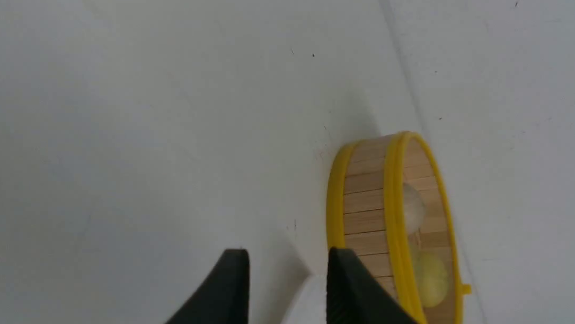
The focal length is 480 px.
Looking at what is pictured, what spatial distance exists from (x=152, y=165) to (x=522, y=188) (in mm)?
815

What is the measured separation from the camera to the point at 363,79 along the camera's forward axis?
0.604 m

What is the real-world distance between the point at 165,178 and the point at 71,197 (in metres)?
0.058

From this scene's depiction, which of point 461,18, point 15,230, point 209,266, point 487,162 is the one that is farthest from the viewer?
point 487,162

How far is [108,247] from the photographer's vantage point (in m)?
0.201

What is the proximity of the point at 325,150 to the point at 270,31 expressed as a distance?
0.122m

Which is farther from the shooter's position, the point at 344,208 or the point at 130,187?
the point at 344,208

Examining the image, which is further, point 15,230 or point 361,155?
point 361,155

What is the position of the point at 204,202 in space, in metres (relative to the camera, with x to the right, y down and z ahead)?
(-0.047, 0.022, 0.266)

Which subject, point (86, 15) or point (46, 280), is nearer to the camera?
point (46, 280)

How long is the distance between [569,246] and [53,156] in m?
0.995

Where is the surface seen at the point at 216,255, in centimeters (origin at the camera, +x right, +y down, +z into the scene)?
(-4.0, 5.3, 26.8)

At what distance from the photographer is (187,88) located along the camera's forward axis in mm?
271

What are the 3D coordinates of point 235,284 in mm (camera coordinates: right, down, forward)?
(-10, 24, 94)

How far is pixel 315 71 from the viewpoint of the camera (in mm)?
460

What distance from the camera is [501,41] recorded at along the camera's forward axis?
0.732 m

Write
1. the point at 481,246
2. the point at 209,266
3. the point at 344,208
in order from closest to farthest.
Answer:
1. the point at 209,266
2. the point at 344,208
3. the point at 481,246

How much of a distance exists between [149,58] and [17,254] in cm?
12.0

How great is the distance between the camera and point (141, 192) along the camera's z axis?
224 mm

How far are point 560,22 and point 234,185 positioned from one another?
0.615 metres

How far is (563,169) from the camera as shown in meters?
0.838

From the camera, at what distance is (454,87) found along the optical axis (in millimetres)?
799

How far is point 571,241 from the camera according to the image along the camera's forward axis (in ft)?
3.051
